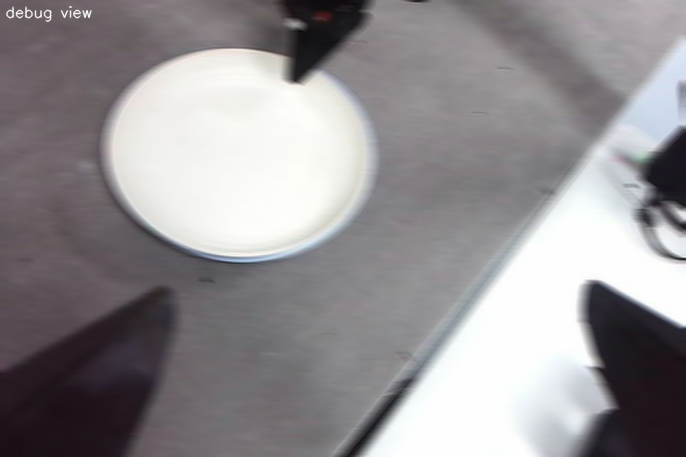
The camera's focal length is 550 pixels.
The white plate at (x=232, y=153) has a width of 22 cm.
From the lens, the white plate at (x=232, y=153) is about 47 cm away.
